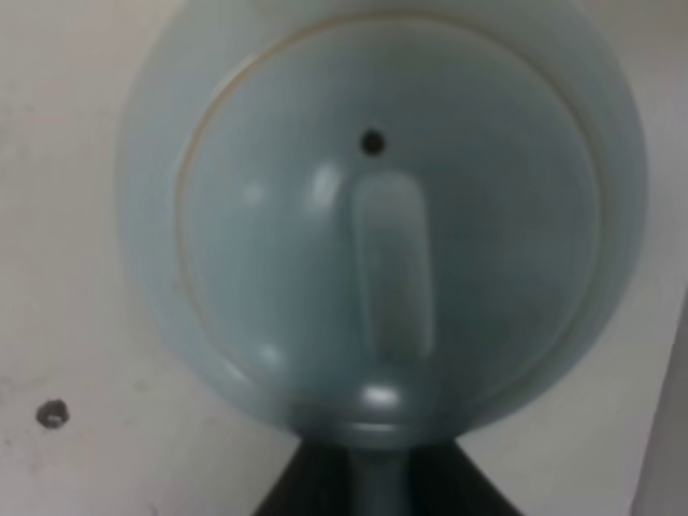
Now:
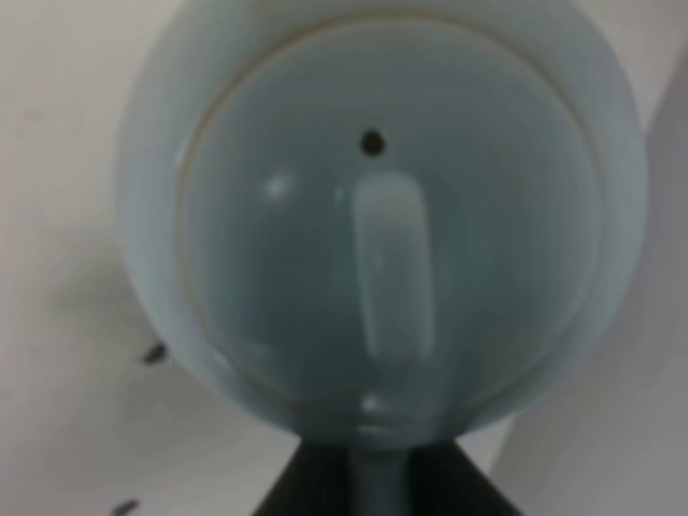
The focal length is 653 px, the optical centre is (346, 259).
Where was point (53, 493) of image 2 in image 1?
[199, 486]
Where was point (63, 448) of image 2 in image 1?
[203, 440]
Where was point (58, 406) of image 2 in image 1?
[194, 399]
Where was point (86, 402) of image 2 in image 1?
[218, 394]
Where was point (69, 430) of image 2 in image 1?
[206, 422]
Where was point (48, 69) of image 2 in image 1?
[150, 90]
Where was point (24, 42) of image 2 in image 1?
[127, 70]
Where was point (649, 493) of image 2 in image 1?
out of view
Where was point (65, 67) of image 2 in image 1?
[162, 87]
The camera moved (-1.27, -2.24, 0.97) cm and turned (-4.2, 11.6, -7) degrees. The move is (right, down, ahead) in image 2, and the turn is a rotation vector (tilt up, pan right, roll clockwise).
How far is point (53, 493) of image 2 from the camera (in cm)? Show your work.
Match in image 1: (199, 486)
Lens distortion: small
Without the rotation = (199, 486) rotated by (4.2, -11.6, 7) degrees = (31, 419)
Parallax in y = 419 − 493 = -74 px
Pixels from centre = 419 − 259 = 160 px
Depth = (focal length × move down − pixels from centre × move ahead) / parallax = (653 × (-2.24) − 160 × 0.97) / (-74) = (-1462.72 − 155.2) / (-74) = -1617.92 / (-74) = 21.9 cm
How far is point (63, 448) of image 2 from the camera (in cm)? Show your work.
Match in image 1: (203, 440)
Lens distortion: small
Without the rotation = (203, 440) rotated by (4.2, -11.6, 7) degrees = (40, 372)
Parallax in y = 372 − 448 = -76 px
Pixels from centre = 372 − 259 = 113 px
Depth = (focal length × move down − pixels from centre × move ahead) / parallax = (653 × (-2.24) − 113 × 0.97) / (-76) = (-1462.72 − 109.61) / (-76) = -1572.33 / (-76) = 20.7 cm
